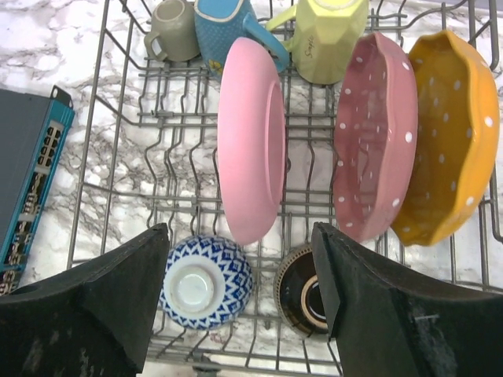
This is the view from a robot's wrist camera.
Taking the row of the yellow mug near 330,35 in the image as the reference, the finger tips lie below it.
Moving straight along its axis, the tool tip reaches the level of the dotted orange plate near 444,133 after 12.3 cm.
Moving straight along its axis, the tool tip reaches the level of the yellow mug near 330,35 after 24.6 cm.
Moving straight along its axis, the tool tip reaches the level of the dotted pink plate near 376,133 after 13.3 cm.
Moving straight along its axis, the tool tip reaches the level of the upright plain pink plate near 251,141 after 9.1 cm.
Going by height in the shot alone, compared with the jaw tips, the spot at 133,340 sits lower.
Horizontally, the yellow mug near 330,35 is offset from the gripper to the right.
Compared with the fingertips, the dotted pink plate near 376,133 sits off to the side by 11.5 cm to the right.
